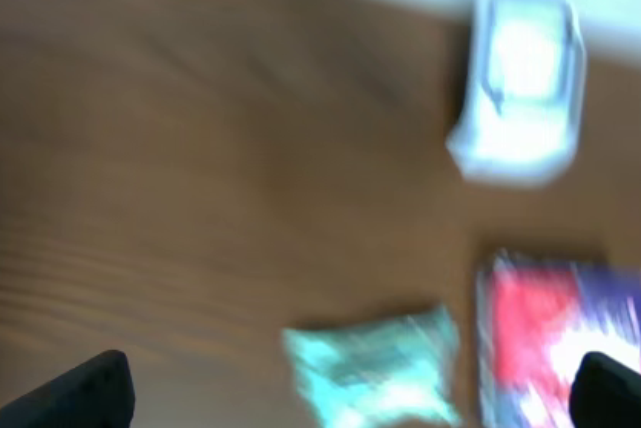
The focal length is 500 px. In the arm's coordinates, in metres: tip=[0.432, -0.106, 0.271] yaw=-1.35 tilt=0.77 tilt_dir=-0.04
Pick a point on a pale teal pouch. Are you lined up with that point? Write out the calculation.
Pale teal pouch: pixel (370, 367)
Going straight down, the gripper lands at: (250, 354)
Gap right in the image ~ 0.078 m
Gap up in the image ~ -0.007 m
Image right, in the arm's axes = (cos(yaw), sin(yaw)) = (cos(-1.35), sin(-1.35)) = (0.219, -0.976)
Image up, in the arm's axes = (-sin(yaw), cos(yaw)) = (0.976, 0.219)
Move = gap right * image right + gap up * image up = 0.078 * (0.219, -0.976) + (-0.007) * (0.976, 0.219) = (0.010, -0.078) m
Target = tip + move = (0.432, -0.106) + (0.010, -0.078) = (0.442, -0.184) m
Length of the move = sqrt(0.010**2 + (-0.078)**2) = 0.079 m
Lined up (within 0.02 m)? 0.079 >= 0.02, so no
